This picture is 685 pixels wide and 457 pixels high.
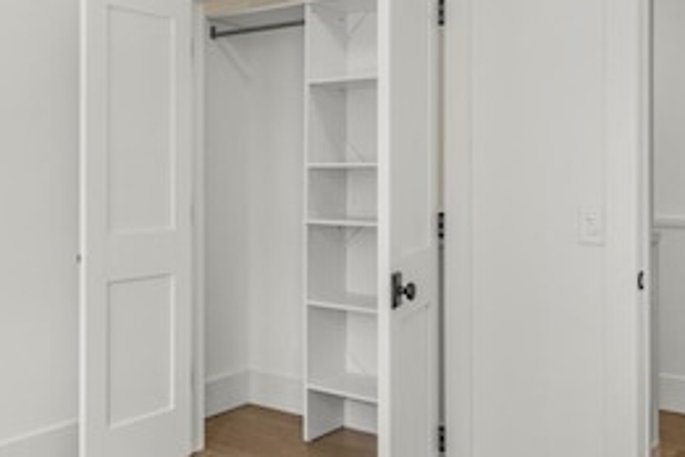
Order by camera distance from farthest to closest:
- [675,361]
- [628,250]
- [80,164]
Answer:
[675,361]
[80,164]
[628,250]

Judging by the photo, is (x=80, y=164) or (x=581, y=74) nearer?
(x=581, y=74)

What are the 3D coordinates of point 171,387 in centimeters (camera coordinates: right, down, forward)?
(-77, 71, 370)

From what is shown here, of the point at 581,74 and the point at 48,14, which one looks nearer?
the point at 581,74

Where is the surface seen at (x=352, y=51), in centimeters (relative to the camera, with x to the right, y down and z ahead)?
(3, -88, 422)

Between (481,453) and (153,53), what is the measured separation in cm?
207

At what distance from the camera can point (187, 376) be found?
379 cm

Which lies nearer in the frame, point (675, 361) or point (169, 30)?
point (169, 30)

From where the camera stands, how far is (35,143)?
3.44m

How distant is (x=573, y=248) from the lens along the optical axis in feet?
9.44

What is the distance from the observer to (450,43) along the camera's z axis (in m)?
3.05

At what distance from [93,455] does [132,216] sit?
3.25ft

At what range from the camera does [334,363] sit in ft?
14.2

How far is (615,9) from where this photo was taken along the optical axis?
2752mm

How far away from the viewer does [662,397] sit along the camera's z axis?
4832 millimetres

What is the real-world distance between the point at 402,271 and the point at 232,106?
224 centimetres

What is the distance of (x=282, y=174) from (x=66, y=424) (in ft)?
5.76

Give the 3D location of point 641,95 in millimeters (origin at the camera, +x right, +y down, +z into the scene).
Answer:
(895, -409, 2745)

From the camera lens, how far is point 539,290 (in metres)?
2.95

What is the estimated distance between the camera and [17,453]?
3374 mm

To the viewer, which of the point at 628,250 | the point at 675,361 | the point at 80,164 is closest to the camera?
the point at 628,250

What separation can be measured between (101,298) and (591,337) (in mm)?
1821

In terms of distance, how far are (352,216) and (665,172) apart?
70.0 inches
